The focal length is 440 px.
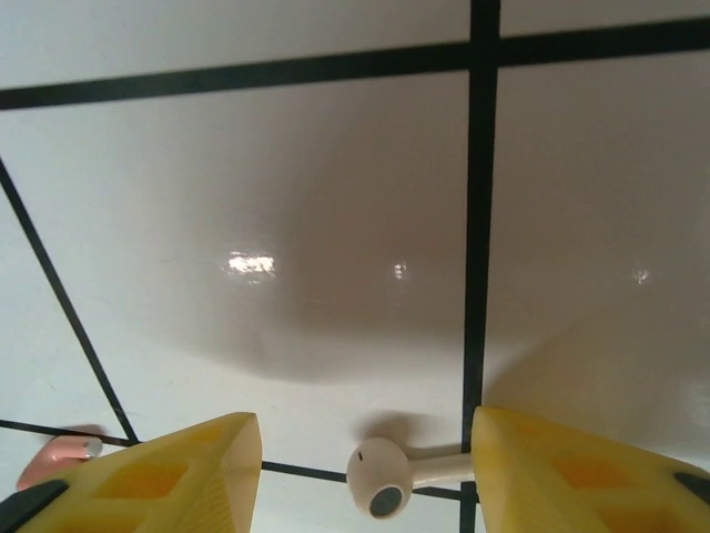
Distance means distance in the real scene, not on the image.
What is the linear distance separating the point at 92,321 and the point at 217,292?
0.041 metres

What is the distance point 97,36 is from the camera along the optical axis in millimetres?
74

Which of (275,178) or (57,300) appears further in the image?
(57,300)

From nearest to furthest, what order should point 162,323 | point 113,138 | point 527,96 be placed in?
point 527,96, point 113,138, point 162,323

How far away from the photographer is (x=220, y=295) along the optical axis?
9.7cm

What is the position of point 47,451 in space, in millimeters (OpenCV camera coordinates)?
(-98, 58, 139)

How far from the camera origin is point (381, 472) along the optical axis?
99 mm

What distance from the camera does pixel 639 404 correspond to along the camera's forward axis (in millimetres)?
84

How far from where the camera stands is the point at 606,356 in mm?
81

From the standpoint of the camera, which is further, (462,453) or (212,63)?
(462,453)

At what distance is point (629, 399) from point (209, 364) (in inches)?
3.65

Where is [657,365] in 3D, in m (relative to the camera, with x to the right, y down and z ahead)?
(0.055, 0.017, 0.079)

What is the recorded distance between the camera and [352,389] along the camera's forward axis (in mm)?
101

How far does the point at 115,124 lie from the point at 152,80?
0.042 feet

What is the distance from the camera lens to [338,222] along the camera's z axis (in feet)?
0.265

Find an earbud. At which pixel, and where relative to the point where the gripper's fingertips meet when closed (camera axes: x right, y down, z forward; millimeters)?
(383, 483), offset (4, 13, 4)

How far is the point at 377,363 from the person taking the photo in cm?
9.5

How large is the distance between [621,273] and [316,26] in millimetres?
63
